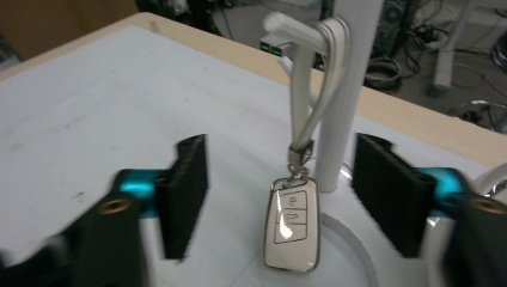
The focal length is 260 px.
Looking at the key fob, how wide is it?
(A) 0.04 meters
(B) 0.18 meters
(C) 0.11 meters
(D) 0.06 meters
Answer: A
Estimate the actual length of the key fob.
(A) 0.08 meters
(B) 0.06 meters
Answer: B
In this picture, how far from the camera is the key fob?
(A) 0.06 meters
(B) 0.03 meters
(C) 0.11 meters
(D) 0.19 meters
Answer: D
